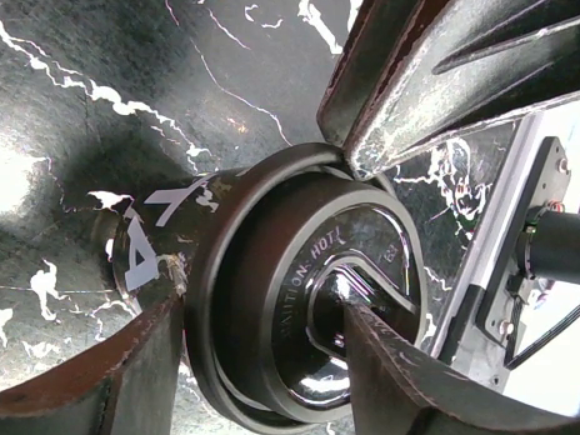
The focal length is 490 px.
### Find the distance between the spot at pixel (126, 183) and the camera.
~202 millimetres.

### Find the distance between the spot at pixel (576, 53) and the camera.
~143 millimetres.

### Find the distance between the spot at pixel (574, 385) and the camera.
~642 millimetres.

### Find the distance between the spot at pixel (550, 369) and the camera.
~575 millimetres.

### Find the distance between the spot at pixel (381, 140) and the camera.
~139 millimetres.

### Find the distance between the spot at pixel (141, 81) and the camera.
~203 millimetres.

